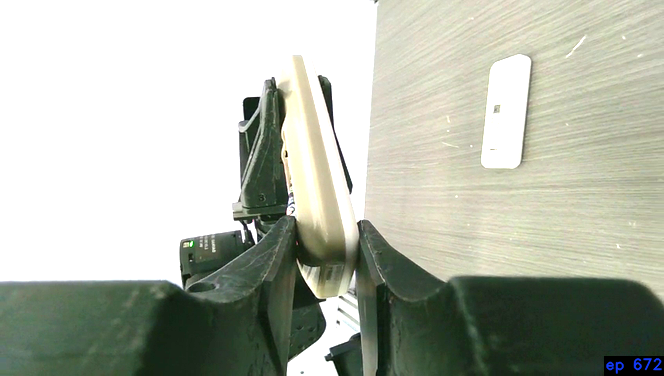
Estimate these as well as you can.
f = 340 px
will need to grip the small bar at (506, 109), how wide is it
about 44mm
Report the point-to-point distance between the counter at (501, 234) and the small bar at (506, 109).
about 147mm
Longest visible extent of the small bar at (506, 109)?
about 132mm
